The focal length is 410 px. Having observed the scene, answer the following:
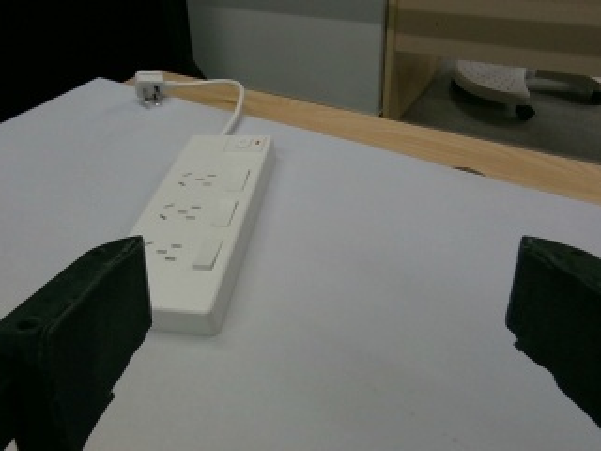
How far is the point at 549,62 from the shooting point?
1.212 m

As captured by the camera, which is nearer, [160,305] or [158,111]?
[160,305]

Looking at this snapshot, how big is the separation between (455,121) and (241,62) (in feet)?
3.038

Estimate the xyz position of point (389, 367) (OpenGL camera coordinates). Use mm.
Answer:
(52, -83, -240)

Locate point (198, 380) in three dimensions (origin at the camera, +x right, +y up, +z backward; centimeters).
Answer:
(-6.1, -9.2, -24.0)

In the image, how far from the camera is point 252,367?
245 millimetres

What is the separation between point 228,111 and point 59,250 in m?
0.261

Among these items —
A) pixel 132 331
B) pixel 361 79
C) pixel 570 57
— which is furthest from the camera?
pixel 361 79

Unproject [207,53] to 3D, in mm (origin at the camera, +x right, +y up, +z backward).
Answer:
(-416, 769, -1810)

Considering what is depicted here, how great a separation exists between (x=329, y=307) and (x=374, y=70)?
4.503 ft

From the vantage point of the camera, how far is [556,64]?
1.205 m

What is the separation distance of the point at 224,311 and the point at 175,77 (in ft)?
1.666

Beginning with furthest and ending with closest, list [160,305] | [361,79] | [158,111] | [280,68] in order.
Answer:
[280,68] > [361,79] > [158,111] > [160,305]

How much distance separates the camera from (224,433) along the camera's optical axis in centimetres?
21.7

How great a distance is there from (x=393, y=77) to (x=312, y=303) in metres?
1.399

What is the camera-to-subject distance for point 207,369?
0.246 metres

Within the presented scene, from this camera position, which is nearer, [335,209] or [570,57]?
[335,209]

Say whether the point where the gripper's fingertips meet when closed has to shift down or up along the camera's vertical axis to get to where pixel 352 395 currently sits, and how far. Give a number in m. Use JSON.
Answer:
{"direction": "down", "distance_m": 0.088}

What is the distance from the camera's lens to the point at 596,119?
1.589 metres

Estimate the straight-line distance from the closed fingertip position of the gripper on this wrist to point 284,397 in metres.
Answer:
0.149

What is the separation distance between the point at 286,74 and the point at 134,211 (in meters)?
1.437

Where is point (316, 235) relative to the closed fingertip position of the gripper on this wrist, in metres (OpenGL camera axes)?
(0.007, -0.002, -0.215)

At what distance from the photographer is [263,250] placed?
1.046ft

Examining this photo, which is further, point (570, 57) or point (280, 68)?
point (280, 68)

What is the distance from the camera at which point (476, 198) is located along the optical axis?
1.141 feet

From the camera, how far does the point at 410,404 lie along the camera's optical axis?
0.222 metres

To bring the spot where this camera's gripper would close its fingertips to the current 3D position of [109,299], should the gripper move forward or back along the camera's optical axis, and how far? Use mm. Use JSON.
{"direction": "back", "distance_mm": 38}
